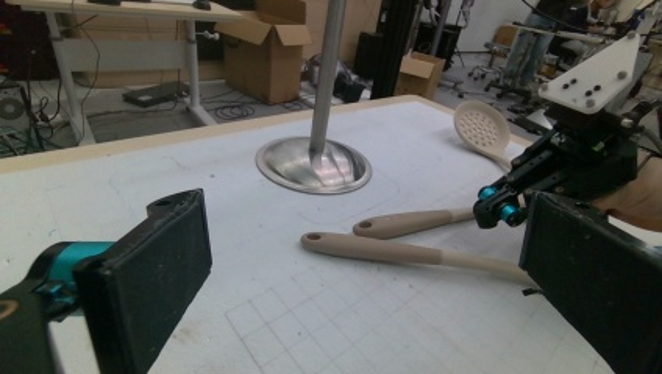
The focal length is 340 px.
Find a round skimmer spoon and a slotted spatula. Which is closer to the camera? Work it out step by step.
Round skimmer spoon: pixel (480, 130), depth ~ 56.4 cm
Slotted spatula: pixel (414, 225), depth ~ 34.1 cm
Depths: 34.1 < 56.4
Closer to the camera: slotted spatula
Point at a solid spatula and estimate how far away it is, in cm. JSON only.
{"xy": [391, 251], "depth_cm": 29.6}
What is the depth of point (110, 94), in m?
2.08
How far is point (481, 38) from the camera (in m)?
3.72
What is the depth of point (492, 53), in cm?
355.9
